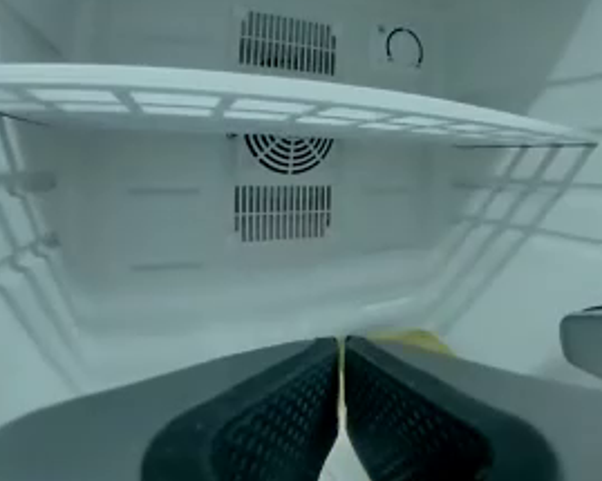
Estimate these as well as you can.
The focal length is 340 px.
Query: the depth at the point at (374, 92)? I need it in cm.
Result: ~11.5 centimeters
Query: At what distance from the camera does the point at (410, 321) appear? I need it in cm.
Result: ~38.2 centimeters
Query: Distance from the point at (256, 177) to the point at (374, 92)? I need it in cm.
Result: ~18.2 centimeters
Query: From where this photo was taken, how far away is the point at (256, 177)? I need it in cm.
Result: ~28.5 centimeters
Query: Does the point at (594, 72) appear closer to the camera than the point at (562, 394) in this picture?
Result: No
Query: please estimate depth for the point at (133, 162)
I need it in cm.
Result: ~25.0 centimeters
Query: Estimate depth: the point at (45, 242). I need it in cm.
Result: ~20.0 centimeters
